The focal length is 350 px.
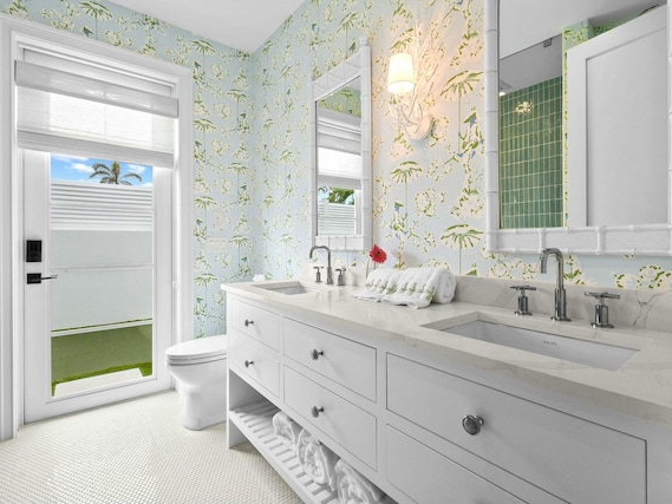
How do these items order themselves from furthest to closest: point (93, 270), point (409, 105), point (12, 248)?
point (93, 270) → point (12, 248) → point (409, 105)

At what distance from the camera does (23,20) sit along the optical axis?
1988mm

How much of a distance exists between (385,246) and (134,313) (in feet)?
6.34

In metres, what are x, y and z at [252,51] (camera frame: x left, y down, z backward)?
(0.69, -1.64, -2.86)

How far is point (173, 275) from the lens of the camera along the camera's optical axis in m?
2.65

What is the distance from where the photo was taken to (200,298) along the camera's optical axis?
266 cm

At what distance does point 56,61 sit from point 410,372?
280cm

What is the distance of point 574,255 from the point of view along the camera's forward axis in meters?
1.12

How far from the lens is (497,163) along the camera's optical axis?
1.30 metres

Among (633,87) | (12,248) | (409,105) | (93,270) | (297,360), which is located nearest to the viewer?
(633,87)

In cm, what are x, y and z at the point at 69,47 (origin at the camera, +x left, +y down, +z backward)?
(168, -128, -215)

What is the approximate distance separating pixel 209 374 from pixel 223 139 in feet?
5.77

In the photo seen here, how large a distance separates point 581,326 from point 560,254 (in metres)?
0.21

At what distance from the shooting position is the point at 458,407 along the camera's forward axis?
2.64ft

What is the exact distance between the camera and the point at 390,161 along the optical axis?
1727 mm

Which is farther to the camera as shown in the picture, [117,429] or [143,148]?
[143,148]

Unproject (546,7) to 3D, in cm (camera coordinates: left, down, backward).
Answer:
(-69, -80, -118)

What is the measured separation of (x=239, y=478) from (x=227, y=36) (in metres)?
2.92

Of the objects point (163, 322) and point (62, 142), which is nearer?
point (62, 142)

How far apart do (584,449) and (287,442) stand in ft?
4.39

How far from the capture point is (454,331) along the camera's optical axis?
111cm

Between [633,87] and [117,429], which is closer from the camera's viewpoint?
[633,87]

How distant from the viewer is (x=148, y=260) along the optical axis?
2561 mm
